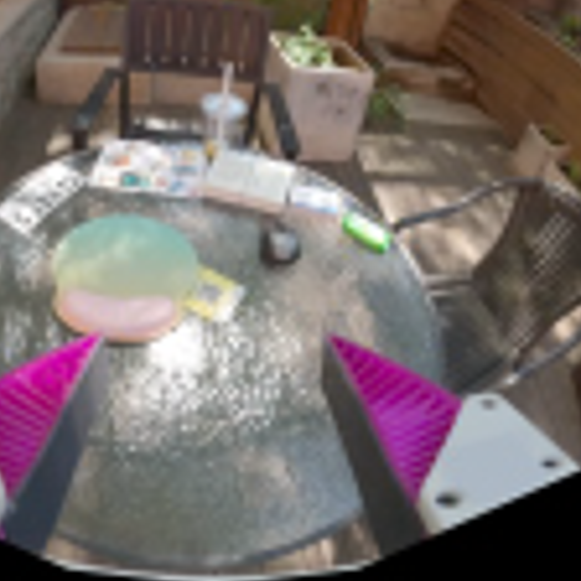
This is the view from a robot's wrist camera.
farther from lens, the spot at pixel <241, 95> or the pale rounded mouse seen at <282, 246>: The spot at pixel <241, 95>.
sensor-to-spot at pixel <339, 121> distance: 209 centimeters.
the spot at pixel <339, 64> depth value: 216 centimeters.
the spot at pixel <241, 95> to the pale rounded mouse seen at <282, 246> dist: 197 centimeters.
